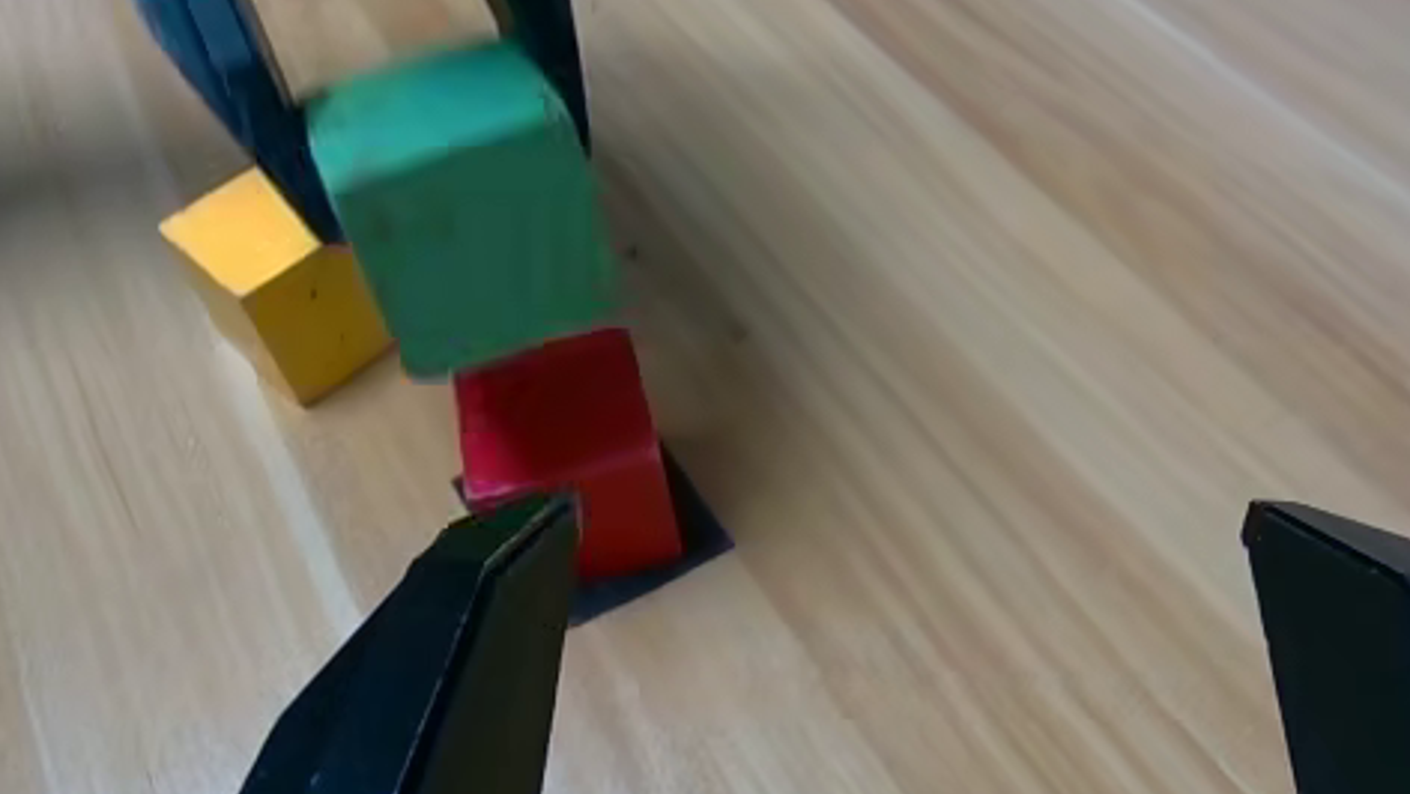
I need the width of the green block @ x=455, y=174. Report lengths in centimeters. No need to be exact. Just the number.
4

